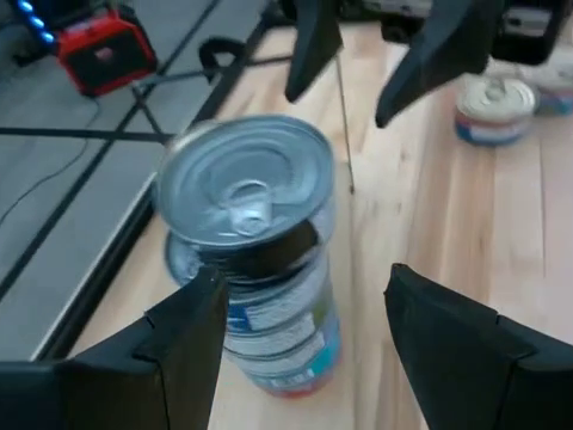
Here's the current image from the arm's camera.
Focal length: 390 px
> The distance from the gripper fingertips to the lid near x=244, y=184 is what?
3.2 inches
